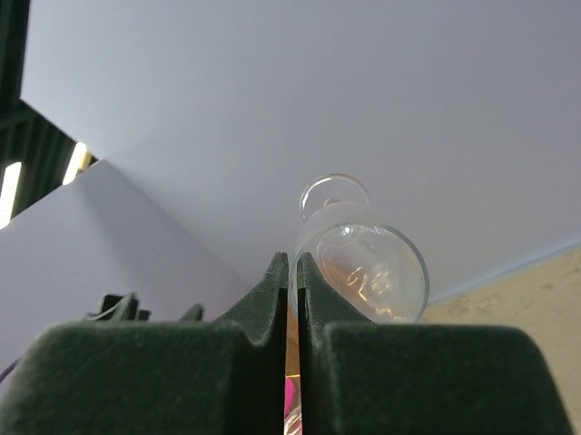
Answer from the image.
Input: How far away does the spot at pixel (515,63) sit from the point where this was shot (inches)? A rough figure will do. Leave out the unit.
Output: 23
Input: What's the camera's distance to the spot at pixel (254,247) (inches)? A rough figure will do. Leave out the unit.
Output: 42
Input: What's the camera depth reading for the spot at pixel (557,132) (inches)? A rough figure will do. Leave out the unit.
Output: 24
Input: what depth is the spot at pixel (381,101) at
Use inches. A rough figure will do. Leave out the unit.
Output: 27
Input: From the camera, how far is the spot at pixel (115,274) (inches)? A rough figure will do. Leave out the unit.
Output: 37
Input: Report the depth value at the spot at pixel (110,283). Use inches. A rough figure will do. Leave out the unit.
Output: 36
Input: Does the spot at pixel (530,379) fall at a range of less than 2.5 in from the camera?
Output: yes
